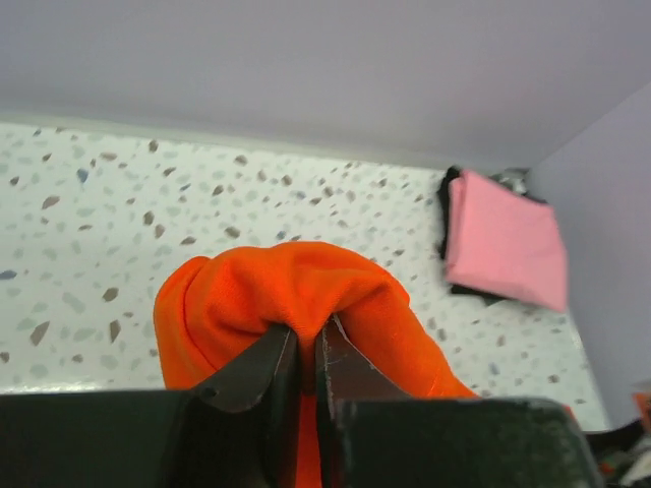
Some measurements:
Compare point (305, 194) with point (435, 25): which one is closer to the camera? Answer in a sentence.
Point (305, 194) and point (435, 25) differ in depth, and the closer of them is point (435, 25).
Work out how far point (460, 174) is from the camera's viewpoint. (Unit: centimetres) Answer in a sentence.
The camera is separated from point (460, 174) by 69.7 centimetres.
In three-dimensional space, how far apart are point (106, 192) and point (305, 194)? (Unit: centimetres) Answer in a sentence.
Between point (106, 192) and point (305, 194), the distance is 28.3 centimetres.
What's the distance between point (460, 174) and point (108, 65)? (Unit: centimetres) Answer in a sentence.
Point (108, 65) lies at a distance from point (460, 174) of about 55.5 centimetres.
Guess how far point (108, 65) is from the lens. (Unit: centimetres) Answer in a sentence.
From the lens, point (108, 65) is about 48.9 centimetres away.
